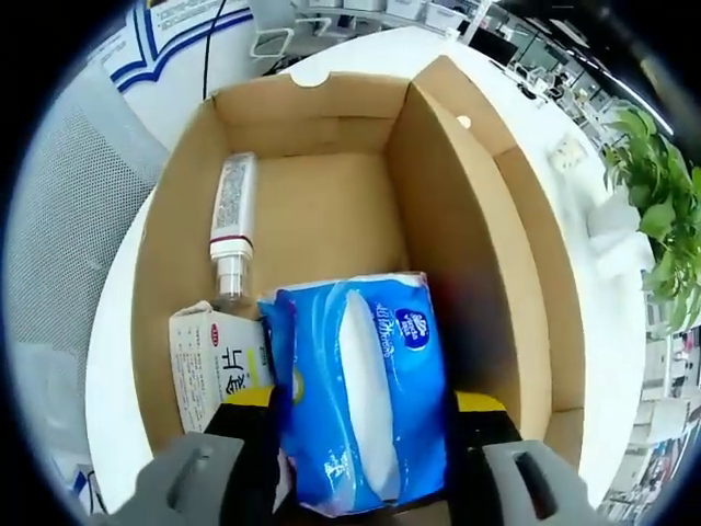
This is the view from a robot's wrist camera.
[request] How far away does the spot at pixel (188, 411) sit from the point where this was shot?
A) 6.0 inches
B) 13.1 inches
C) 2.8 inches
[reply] C
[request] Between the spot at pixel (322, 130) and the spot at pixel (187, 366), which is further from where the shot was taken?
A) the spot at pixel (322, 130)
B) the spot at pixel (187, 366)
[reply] A
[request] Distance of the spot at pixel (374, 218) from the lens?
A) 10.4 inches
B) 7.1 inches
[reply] B
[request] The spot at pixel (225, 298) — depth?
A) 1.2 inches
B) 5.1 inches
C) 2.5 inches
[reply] B
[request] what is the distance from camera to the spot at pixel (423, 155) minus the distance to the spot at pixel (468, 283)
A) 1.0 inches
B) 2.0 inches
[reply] A
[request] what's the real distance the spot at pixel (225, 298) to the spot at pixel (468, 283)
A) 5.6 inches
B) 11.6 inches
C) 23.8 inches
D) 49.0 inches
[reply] A
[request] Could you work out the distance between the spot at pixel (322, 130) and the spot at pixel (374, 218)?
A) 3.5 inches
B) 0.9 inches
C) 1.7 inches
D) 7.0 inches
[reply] A
